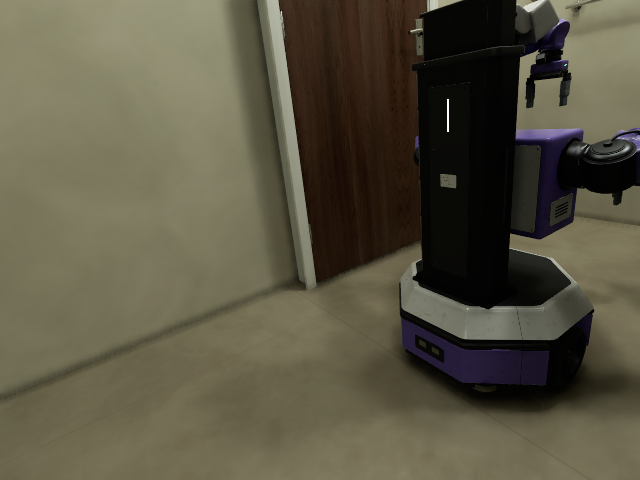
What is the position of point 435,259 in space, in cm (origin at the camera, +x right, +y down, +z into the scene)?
(31.7, 5.4, 103.2)

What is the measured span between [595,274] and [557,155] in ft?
3.025

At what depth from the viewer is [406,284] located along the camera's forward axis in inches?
46.09

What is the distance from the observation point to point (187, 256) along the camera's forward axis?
57.50 inches

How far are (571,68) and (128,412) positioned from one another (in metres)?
2.492

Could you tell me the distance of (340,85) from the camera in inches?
61.40

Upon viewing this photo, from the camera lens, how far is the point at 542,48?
1171 mm

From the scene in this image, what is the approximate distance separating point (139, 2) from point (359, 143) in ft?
3.121

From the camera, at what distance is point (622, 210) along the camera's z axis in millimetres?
1956

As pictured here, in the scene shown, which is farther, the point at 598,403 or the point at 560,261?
the point at 560,261

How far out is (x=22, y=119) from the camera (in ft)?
3.602

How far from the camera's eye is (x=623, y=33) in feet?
5.758

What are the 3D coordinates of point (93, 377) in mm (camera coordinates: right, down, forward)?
(-763, 463, 1265)

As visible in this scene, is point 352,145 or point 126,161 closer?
point 126,161

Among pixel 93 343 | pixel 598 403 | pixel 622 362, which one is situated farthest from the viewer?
pixel 93 343

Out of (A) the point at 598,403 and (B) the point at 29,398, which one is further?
(B) the point at 29,398

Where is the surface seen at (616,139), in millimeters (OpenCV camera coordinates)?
(648, -220, 821)

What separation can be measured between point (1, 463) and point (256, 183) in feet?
3.762

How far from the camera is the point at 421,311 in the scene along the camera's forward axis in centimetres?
103.8

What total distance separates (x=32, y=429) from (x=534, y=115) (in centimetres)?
266.0

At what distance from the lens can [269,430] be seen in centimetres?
96.8

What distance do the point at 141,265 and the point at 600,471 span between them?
55.85 inches

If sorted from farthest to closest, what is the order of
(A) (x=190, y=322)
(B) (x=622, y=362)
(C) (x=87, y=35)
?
(A) (x=190, y=322) > (C) (x=87, y=35) > (B) (x=622, y=362)
